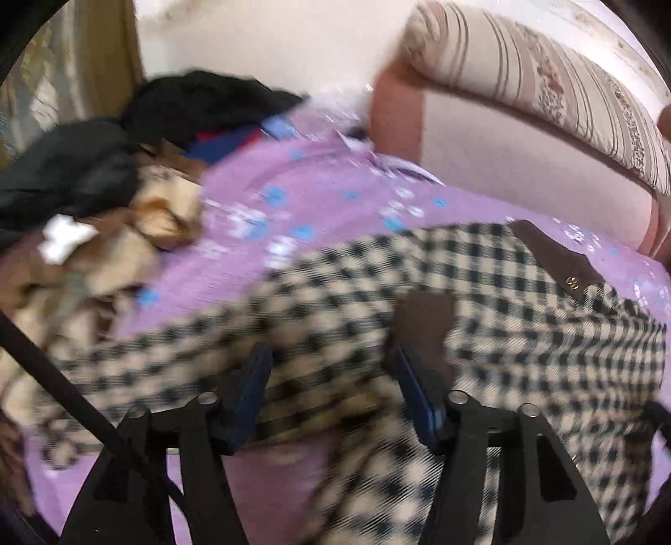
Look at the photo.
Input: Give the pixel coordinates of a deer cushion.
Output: I'd need a view that shows the deer cushion, and this one doesn't.
Input: For this image, determine the depth of the purple flowered bedcover at <252, 201>. Roughly is fine. Use a full sentence.
Output: From the viewpoint of this photo, the purple flowered bedcover at <252, 201> is 333mm away.
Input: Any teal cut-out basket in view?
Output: no
